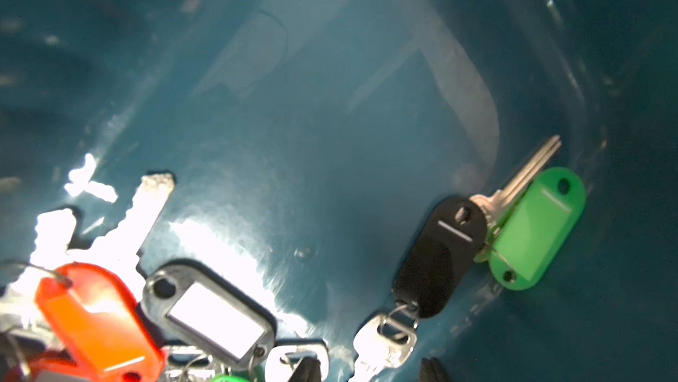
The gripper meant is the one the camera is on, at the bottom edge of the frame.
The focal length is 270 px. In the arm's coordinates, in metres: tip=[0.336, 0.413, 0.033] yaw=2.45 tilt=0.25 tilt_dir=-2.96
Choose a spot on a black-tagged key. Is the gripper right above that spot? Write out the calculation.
Black-tagged key: at (438, 257)
Where the gripper would land: (363, 334)
Offset right in the image ≈ 0.029 m
Offset up in the image ≈ 0.031 m
Image right, in the arm's axes = (cos(yaw), sin(yaw)) = (cos(2.45), sin(2.45)) = (-0.770, 0.638)
Image up, in the arm's axes = (-sin(yaw), cos(yaw)) = (-0.638, -0.770)
Move = offset right * image right + offset up * image up = 0.029 * (-0.770, 0.638) + 0.031 * (-0.638, -0.770) = (-0.042, -0.005) m
Target = tip + move = (0.336, 0.413) + (-0.042, -0.005) = (0.294, 0.408) m
Distance to move = sqrt((-0.042)^2 + (-0.005)^2) = 0.042 m
Lined up (within 0.02 m)? 0.042 >= 0.02, so no
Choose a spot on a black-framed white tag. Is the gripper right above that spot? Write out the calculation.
Black-framed white tag: at (212, 317)
Where the gripper would land: (363, 334)
Offset right in the image ≈ -0.054 m
Offset up in the image ≈ 0.015 m
Image right, in the arm's axes = (cos(yaw), sin(yaw)) = (cos(2.45), sin(2.45)) = (-0.770, 0.638)
Image up, in the arm's axes = (-sin(yaw), cos(yaw)) = (-0.638, -0.770)
Move = offset right * image right + offset up * image up = -0.054 * (-0.770, 0.638) + 0.015 * (-0.638, -0.770) = (0.032, -0.046) m
Target = tip + move = (0.336, 0.413) + (0.032, -0.046) = (0.368, 0.367) m
Distance to move = sqrt(0.032^2 + (-0.046)^2) = 0.056 m
Lined up (within 0.02 m)? 0.056 >= 0.02, so no
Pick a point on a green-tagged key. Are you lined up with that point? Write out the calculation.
Green-tagged key: at (536, 228)
Where the gripper would land: (363, 334)
Offset right in the image ≈ 0.066 m
Offset up in the image ≈ 0.041 m
Image right, in the arm's axes = (cos(yaw), sin(yaw)) = (cos(2.45), sin(2.45)) = (-0.770, 0.638)
Image up, in the arm's axes = (-sin(yaw), cos(yaw)) = (-0.638, -0.770)
Move = offset right * image right + offset up * image up = 0.066 * (-0.770, 0.638) + 0.041 * (-0.638, -0.770) = (-0.077, 0.011) m
Target = tip + move = (0.336, 0.413) + (-0.077, 0.011) = (0.259, 0.424) m
Distance to move = sqrt((-0.077)^2 + 0.011^2) = 0.078 m
Lined up (within 0.02 m)? 0.078 >= 0.02, so no
